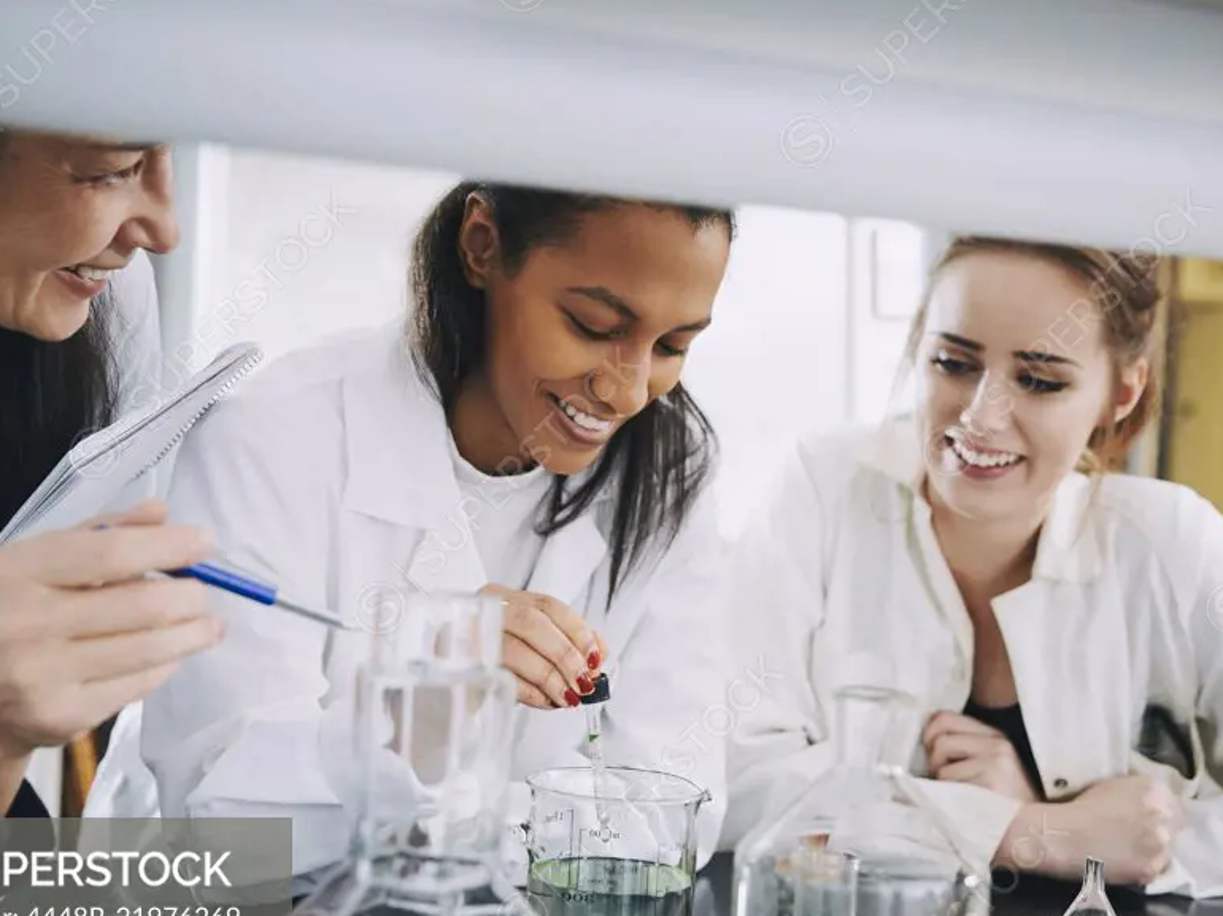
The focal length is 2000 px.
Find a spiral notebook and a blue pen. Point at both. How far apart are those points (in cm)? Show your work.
Spiral notebook: at (108, 465), depth ≈ 90.6 cm
Blue pen: at (253, 591), depth ≈ 87.3 cm
Difference across the image ≈ 9.1 cm
Depth difference = 90.6 − 87.3 = 3.3 cm
Straight-line distance = √(difference across the image² + depth difference²) = √(9.1² + 3.3²) = 9.7 cm
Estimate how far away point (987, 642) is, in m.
1.16
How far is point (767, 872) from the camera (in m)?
0.80
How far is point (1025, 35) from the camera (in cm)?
82.3
